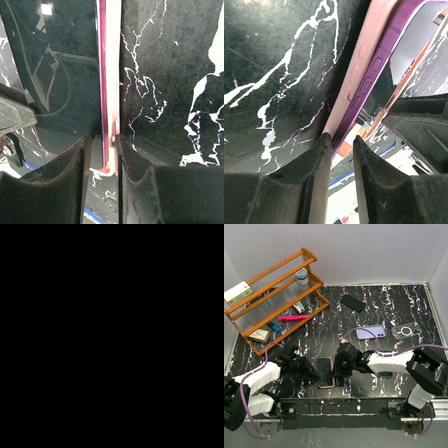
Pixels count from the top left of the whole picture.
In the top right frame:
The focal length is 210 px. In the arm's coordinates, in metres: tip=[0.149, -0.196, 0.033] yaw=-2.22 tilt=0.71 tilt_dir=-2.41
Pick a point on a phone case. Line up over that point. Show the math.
Phone case: pixel (361, 62)
Where the gripper would land: (341, 136)
Offset right in the picture ~ 0.021 m
Offset up in the picture ~ 0.055 m
Picture right, in the arm's axes = (cos(yaw), sin(yaw)) = (cos(-2.22), sin(-2.22)) = (-0.605, -0.797)
Picture up, in the arm's axes = (-sin(yaw), cos(yaw)) = (0.797, -0.605)
Move = offset right * picture right + offset up * picture up = 0.021 * (-0.605, -0.797) + 0.055 * (0.797, -0.605) = (0.031, -0.050) m
New position = tip + move = (0.149, -0.196) + (0.031, -0.050) = (0.180, -0.246) m
Distance to move = sqrt(0.031**2 + (-0.050)**2) = 0.059 m
Lined up before the move (within 0.02 m)? 0.059 >= 0.02, so no
